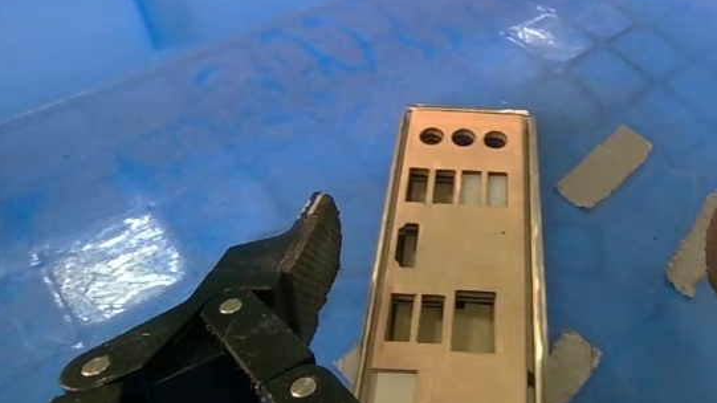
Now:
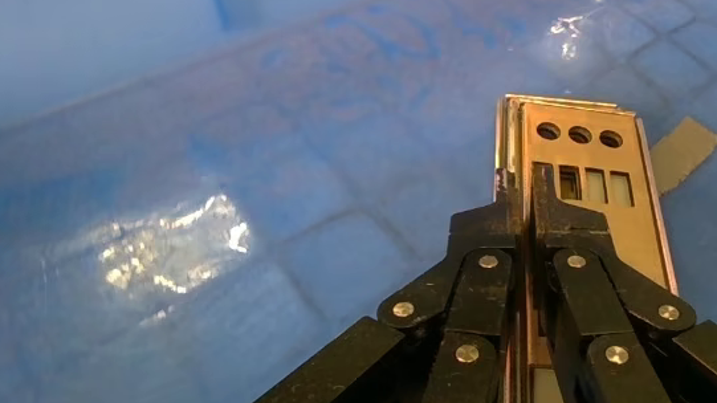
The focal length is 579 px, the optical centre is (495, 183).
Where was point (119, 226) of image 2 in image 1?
[39, 253]
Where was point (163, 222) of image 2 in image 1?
[86, 247]
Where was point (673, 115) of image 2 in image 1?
[608, 124]
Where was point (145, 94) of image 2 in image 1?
[71, 115]
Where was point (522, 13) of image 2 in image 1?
[462, 24]
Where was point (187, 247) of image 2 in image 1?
[110, 273]
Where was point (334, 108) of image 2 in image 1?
[268, 124]
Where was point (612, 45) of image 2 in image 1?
[551, 54]
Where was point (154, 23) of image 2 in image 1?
[78, 42]
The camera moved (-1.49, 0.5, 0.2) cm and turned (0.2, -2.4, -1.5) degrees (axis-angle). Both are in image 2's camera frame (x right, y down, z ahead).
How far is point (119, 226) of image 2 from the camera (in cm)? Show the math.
Same point in image 1: (39, 253)
Lens distortion: small
With the camera's turn undone = (39, 253) rotated by (-0.2, 2.4, 1.5) degrees = (75, 242)
Shift in x = 75 − 119 = -44 px
Pixels from centre = 75 − 495 = -420 px
Depth = (focal length × move right − pixels from centre × move ahead) ÷ shift = (579 × (-1.49) − (-420) × 0.2) ÷ (-44) = (-862.71 − (-84)) ÷ (-44) = -778.71 ÷ (-44) = 17.7 cm
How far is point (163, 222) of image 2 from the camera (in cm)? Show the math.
Same point in image 1: (86, 247)
Lens distortion: small
With the camera's turn undone = (86, 247) rotated by (-0.2, 2.4, 1.5) degrees = (120, 237)
Shift in x = 120 − 163 = -43 px
Pixels from centre = 120 − 495 = -375 px
Depth = (focal length × move right − pixels from centre × move ahead) ÷ shift = (579 × (-1.49) − (-375) × 0.2) ÷ (-43) = (-862.71 − (-75)) ÷ (-43) = -787.71 ÷ (-43) = 18.3 cm
